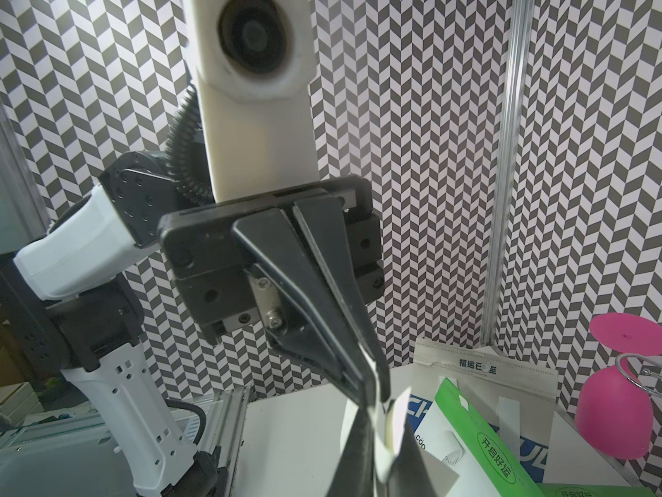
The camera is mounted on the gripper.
Q: Does the camera see the surface at (263, 449) from a shorter distance than the surface at (105, 295)? (yes/no)
A: No.
Q: Does the camera see the surface at (453, 173) from a shorter distance than the surface at (134, 204)? (yes/no)
A: No.
Q: Does the camera see the surface at (39, 358) from a shorter distance than the surface at (561, 245)? (yes/no)
A: Yes.
